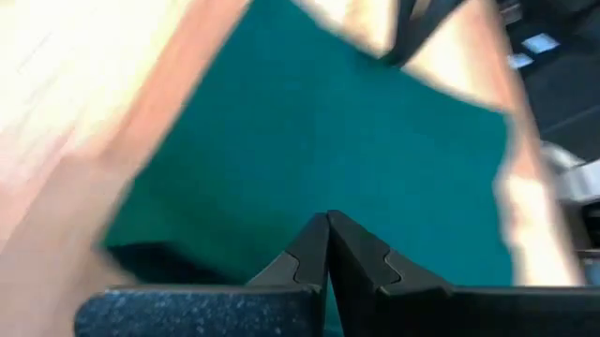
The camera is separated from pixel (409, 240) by 7 in.
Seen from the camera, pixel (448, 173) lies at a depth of 9 in.
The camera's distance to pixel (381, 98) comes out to 9 in.
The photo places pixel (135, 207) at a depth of 5 in.
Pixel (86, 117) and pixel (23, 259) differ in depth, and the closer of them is pixel (23, 259).
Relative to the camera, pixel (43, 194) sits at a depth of 4 in.
